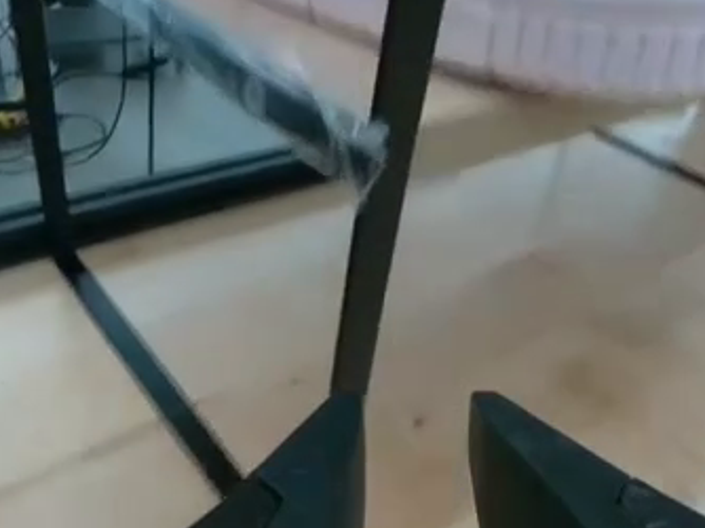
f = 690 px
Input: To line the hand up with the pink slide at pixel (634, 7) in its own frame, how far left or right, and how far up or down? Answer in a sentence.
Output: It's 3.7 cm to the right and 6.4 cm up in the gripper's frame.
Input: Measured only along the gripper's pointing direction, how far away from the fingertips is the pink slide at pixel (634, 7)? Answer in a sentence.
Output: The approach-axis offset between the TCP and the pink slide at pixel (634, 7) is 3.3 cm.
